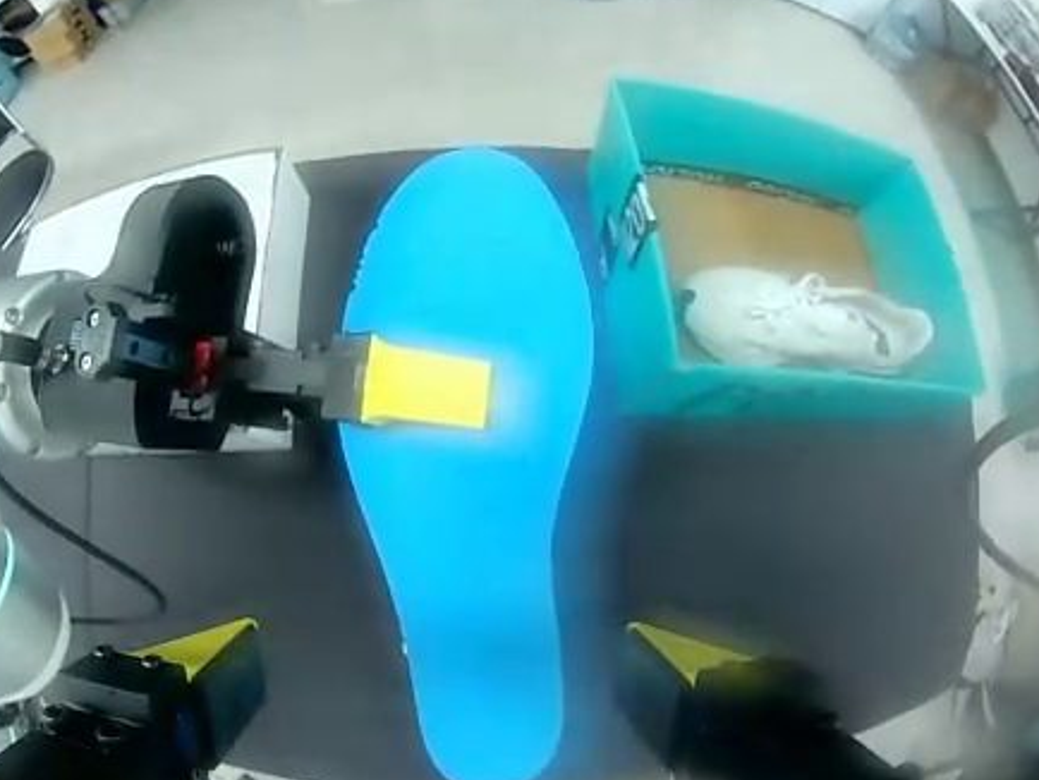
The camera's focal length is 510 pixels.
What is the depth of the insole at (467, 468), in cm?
17.3
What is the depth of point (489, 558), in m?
0.170
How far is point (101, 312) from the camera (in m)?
0.116
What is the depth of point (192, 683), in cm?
7.5
